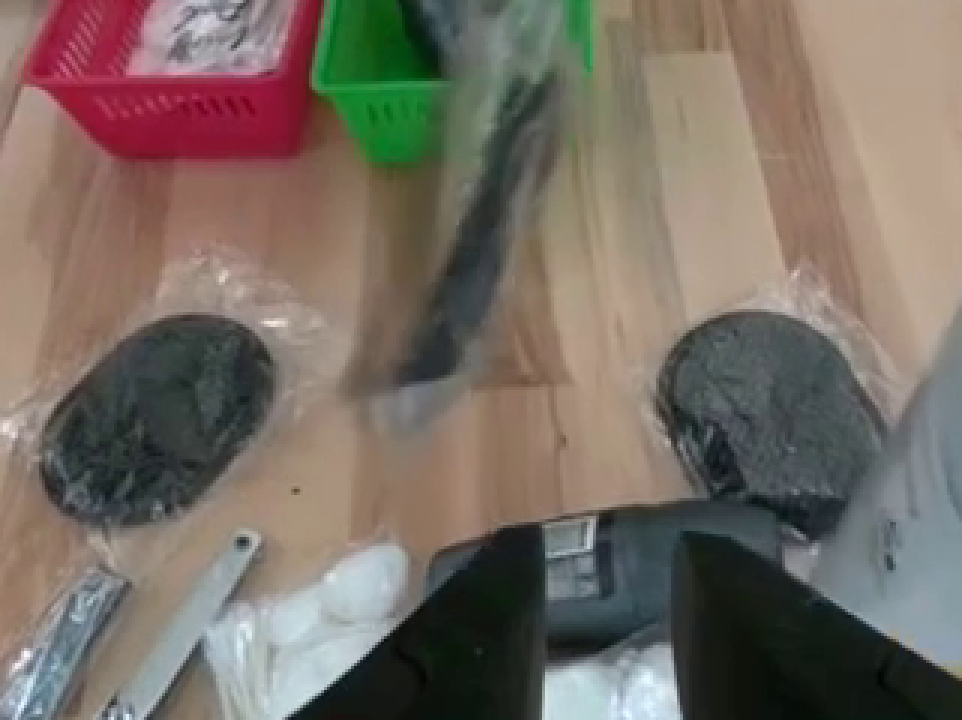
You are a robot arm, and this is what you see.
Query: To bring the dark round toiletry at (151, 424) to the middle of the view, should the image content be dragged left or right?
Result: right
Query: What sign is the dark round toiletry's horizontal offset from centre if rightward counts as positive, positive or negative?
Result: negative
